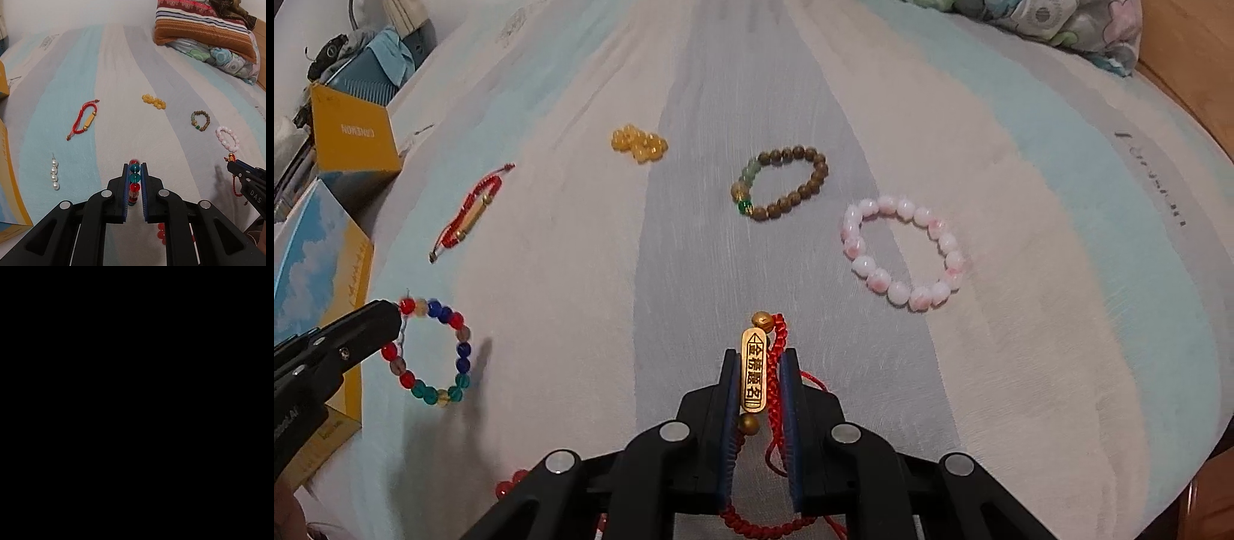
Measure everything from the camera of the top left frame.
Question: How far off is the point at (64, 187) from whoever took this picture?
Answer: 16.8 centimeters.

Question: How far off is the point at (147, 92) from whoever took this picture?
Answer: 32.8 centimeters.

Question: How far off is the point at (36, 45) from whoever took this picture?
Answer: 56.9 centimeters.

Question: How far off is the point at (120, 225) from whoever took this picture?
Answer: 14.9 centimeters.

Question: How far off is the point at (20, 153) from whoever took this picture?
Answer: 18.1 centimeters.

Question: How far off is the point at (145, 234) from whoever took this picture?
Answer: 14.4 centimeters.

